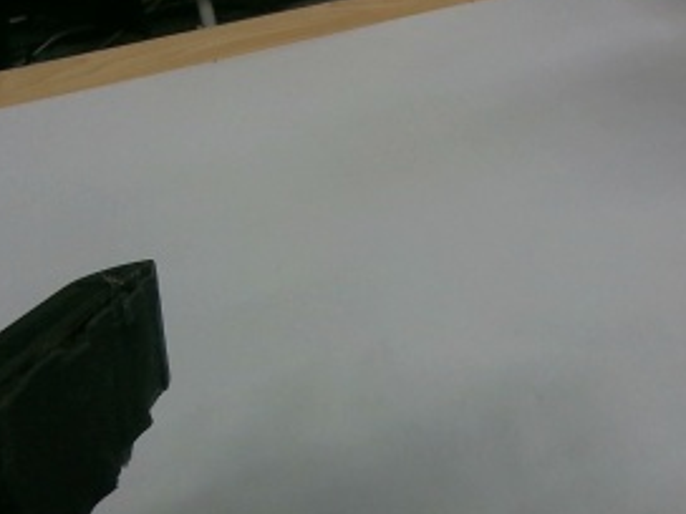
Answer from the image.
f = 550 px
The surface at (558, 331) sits 20 cm from the camera.
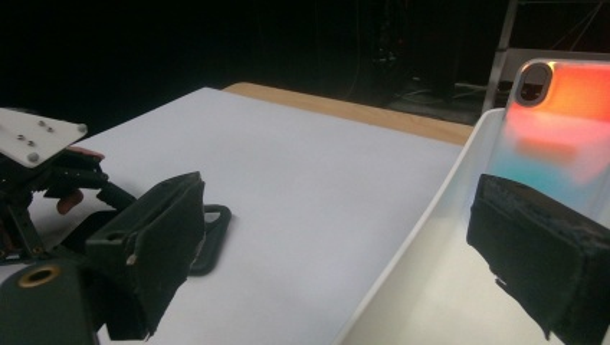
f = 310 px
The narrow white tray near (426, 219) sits 17 cm from the camera.
